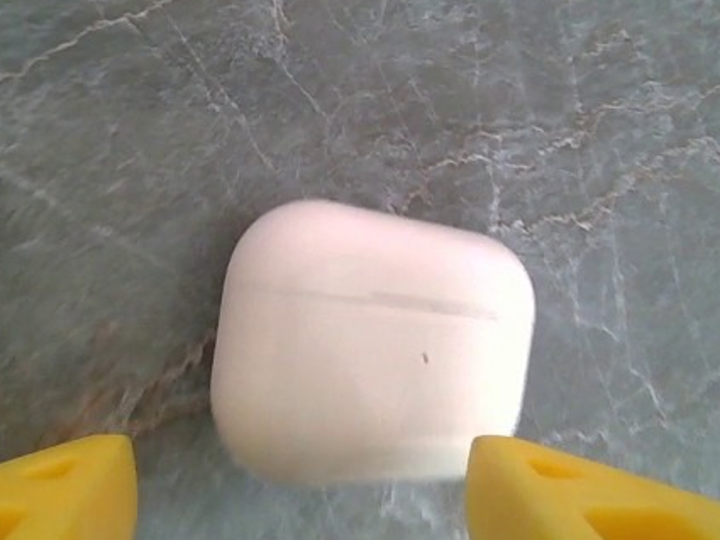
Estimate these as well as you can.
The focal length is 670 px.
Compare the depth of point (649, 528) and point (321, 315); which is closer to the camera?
point (649, 528)
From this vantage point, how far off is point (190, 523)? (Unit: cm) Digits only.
10.9
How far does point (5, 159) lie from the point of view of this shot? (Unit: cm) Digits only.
9.0
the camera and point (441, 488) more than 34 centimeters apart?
No
